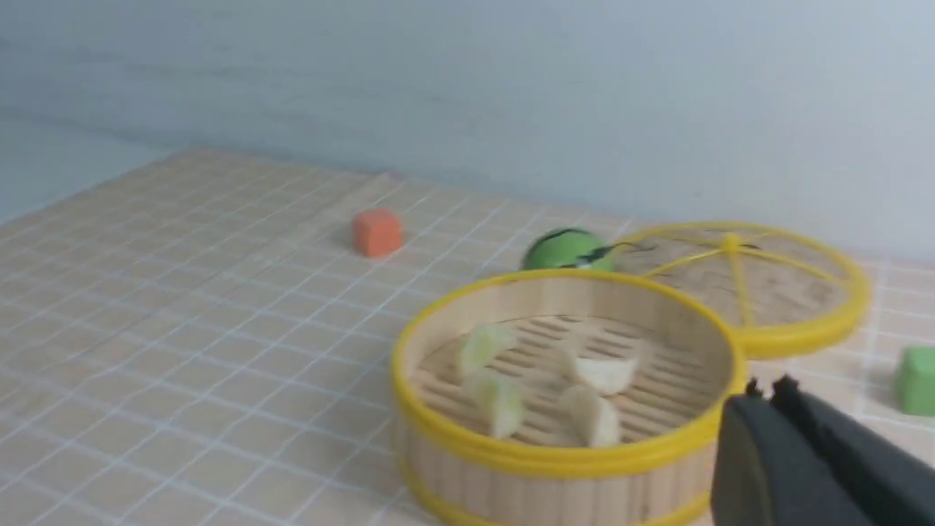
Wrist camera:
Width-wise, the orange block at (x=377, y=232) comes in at 1.9 in.
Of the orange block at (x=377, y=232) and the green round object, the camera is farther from the orange block.
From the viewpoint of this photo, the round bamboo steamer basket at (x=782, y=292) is 25.6 in away.
